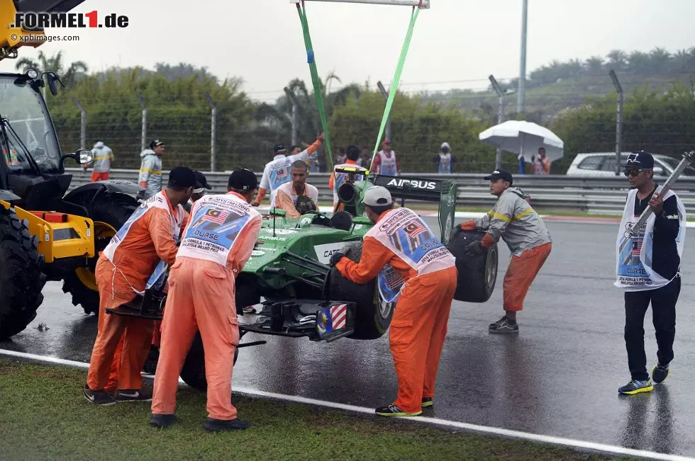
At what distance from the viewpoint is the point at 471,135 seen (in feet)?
77.7

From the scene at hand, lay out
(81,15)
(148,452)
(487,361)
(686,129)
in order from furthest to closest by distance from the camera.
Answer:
(686,129), (81,15), (487,361), (148,452)

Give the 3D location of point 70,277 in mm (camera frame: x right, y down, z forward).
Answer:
(-3127, 529, 10031)

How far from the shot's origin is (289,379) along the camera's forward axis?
7789 mm

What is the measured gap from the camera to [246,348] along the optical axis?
29.6 feet

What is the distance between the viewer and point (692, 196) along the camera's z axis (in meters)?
21.1

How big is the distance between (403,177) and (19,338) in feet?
14.4

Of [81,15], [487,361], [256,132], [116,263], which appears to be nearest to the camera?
[116,263]

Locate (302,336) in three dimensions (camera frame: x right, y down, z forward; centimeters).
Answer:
(-34, 79, 666)

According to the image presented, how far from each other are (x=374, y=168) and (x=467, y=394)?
15.7 meters

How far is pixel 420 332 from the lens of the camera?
6691mm

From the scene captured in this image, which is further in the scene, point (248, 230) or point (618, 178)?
point (618, 178)

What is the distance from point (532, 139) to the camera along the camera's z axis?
23.7 metres

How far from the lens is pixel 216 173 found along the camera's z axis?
82.1ft

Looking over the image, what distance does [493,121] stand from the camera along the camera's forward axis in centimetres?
2366

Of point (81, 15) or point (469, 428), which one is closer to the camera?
point (469, 428)

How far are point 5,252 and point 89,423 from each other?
8.63 feet

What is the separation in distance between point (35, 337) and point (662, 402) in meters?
6.18

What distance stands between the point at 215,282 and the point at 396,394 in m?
2.06

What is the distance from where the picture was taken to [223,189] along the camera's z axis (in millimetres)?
25594

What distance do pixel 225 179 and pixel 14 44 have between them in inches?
603

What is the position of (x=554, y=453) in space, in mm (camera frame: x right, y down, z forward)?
(1356, 1466, 5828)

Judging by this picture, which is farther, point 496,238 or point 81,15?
point 81,15
